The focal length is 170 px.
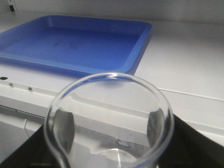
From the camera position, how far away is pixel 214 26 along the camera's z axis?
20.54 inches

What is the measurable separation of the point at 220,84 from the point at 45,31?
457 millimetres

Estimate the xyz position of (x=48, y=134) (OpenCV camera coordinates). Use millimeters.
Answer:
(-30, 27, 83)

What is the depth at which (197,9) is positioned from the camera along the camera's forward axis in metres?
0.527

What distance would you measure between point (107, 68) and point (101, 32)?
0.198 m

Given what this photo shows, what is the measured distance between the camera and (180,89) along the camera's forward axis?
0.906 ft

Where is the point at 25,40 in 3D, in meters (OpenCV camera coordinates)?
(-0.226, -0.101, 0.456)

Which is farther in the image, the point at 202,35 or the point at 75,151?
the point at 202,35

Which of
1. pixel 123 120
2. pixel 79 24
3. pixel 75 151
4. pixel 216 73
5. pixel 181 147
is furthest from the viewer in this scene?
pixel 79 24

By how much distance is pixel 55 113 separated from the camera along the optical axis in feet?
0.318

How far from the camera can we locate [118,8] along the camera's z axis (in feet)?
1.965

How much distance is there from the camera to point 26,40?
45.3 centimetres

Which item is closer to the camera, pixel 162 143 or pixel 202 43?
pixel 162 143

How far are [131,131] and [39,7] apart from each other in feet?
2.204

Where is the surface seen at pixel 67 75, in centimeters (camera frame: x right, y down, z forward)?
(-8.0, -0.6, 31.4)

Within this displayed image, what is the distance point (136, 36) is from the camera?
45.6 cm

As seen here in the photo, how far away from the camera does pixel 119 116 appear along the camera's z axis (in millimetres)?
229

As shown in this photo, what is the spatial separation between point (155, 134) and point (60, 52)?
340 millimetres

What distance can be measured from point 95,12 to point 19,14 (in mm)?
311

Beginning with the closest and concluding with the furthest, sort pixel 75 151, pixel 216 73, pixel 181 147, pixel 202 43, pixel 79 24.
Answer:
pixel 181 147
pixel 75 151
pixel 216 73
pixel 202 43
pixel 79 24

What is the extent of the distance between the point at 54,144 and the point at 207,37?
480mm

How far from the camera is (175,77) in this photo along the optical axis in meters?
0.305

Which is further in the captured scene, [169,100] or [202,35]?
[202,35]
